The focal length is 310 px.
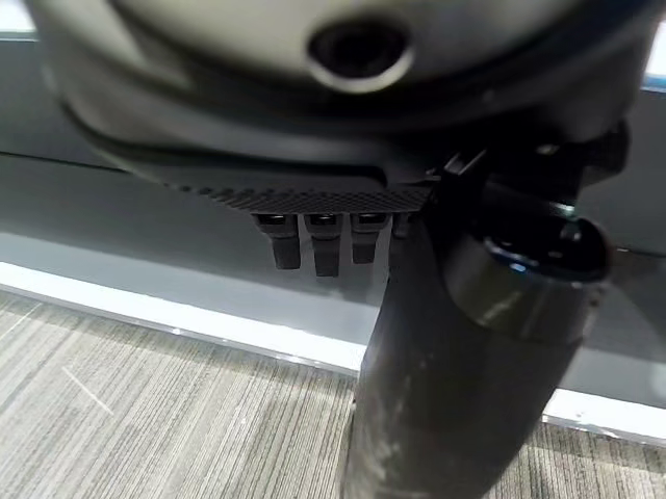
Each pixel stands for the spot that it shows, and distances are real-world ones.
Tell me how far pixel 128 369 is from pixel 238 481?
256mm

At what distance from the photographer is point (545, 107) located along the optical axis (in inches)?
1.82

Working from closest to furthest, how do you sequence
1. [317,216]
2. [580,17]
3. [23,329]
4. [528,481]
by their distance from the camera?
[580,17] → [317,216] → [528,481] → [23,329]

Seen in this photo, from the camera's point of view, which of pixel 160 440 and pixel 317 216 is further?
pixel 160 440

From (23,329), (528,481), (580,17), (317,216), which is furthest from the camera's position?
(23,329)

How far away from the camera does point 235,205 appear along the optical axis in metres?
0.082

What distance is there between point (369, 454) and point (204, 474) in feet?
1.523

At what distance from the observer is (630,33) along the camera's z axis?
0.123 ft

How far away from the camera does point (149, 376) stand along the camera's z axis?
49.8 cm

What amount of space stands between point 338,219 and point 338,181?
62 millimetres

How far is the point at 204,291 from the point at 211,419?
187 millimetres

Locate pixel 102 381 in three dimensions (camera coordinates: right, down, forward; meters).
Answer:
(-0.384, 0.183, 0.494)

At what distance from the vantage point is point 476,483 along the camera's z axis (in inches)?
2.41

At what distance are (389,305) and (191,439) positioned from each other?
50.3 cm

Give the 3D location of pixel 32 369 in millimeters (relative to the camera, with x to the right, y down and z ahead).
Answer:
(-508, 170, 503)

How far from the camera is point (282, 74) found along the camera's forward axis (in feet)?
0.141

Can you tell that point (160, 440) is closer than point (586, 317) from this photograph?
No

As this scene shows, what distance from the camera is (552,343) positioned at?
46 millimetres

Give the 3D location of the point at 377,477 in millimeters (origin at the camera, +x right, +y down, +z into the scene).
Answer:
(7, 47, 70)

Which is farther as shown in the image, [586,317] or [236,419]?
[236,419]

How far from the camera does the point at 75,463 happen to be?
1.393ft

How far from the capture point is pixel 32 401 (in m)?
0.473

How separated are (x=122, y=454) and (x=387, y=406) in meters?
0.539
